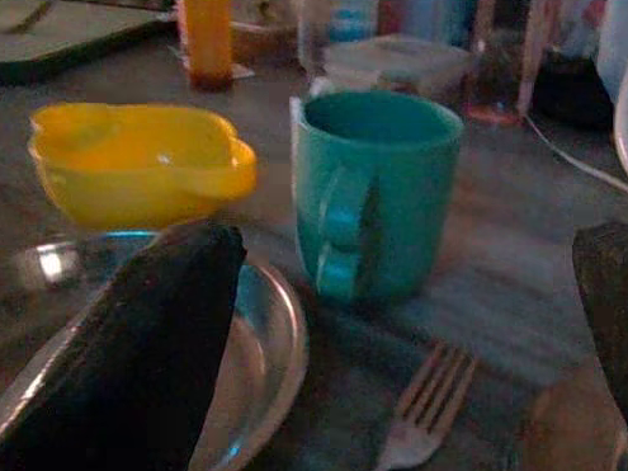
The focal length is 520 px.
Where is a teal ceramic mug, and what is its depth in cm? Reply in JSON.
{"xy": [374, 154], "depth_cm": 20.1}
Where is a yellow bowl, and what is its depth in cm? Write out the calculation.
Pixel: (93, 177)
Opposite edges: (35, 164), (255, 170)
Size in the image = sqrt((255 - 35)^2 + (170 - 164)^2) = 220 px
Actual size: about 10.3 cm
Depth = focal length * actual size / size in the image = 520 * 10.3 / 220 = 24.3 cm
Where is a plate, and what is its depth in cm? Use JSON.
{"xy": [45, 285], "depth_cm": 22.0}
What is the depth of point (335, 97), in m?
0.26
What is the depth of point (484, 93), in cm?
52.6
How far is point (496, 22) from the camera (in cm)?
49.9
